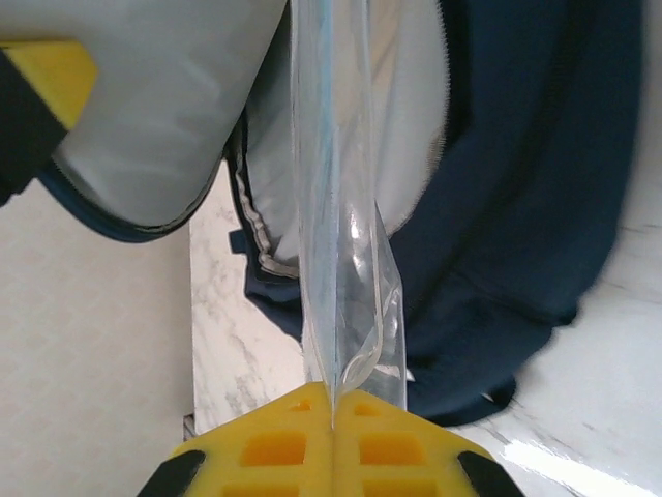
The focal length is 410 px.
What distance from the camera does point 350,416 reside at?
0.076 metres

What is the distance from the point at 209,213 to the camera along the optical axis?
24.35 inches

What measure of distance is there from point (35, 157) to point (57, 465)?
690 mm

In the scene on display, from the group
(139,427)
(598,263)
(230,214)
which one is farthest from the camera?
(139,427)

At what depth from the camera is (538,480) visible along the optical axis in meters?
0.204

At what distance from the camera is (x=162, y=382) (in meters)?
0.748

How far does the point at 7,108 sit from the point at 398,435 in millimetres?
194

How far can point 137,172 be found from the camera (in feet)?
0.802

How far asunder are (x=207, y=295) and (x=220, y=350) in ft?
0.303

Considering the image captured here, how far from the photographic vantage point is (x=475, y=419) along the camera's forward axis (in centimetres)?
21.4

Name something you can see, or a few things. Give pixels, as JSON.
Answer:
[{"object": "clear plastic pouch", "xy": [336, 207]}]

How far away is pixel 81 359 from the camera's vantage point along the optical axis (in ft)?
2.198

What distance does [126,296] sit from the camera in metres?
0.707

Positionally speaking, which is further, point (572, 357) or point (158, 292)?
point (158, 292)

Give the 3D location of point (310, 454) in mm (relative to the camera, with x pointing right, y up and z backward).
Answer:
(-3, -32, -64)

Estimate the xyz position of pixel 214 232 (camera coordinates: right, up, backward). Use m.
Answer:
(-0.171, 0.028, -0.598)

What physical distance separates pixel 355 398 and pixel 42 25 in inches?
8.02

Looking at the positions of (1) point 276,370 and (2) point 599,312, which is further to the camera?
(1) point 276,370
